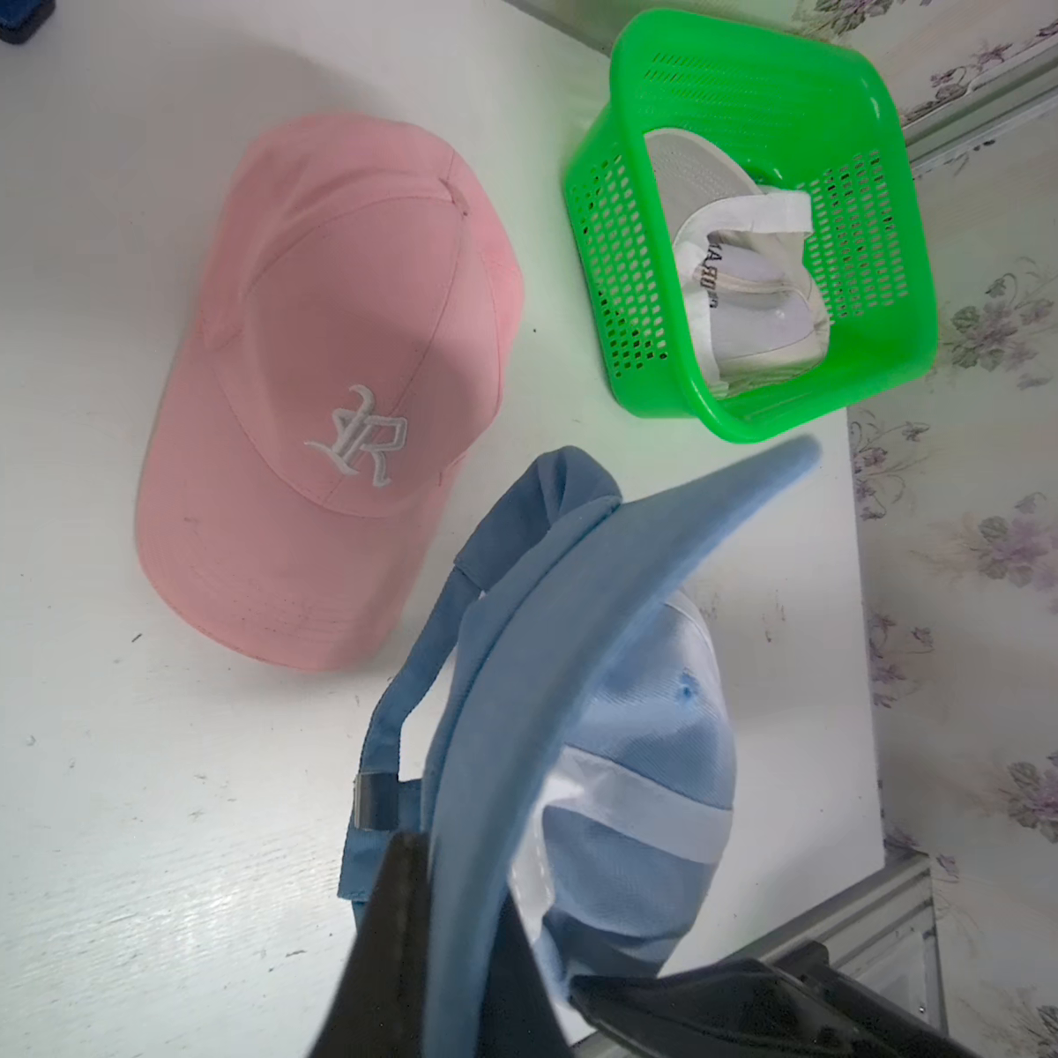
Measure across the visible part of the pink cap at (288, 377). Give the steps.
Physical span ≈ 15.7 cm
Edge pixels: (181, 343), (477, 438)
Span in pixels = √((477 - 181)² + (438 - 343)²) = 311 px
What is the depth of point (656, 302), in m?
0.392
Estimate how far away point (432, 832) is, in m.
0.091
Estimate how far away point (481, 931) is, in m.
0.069
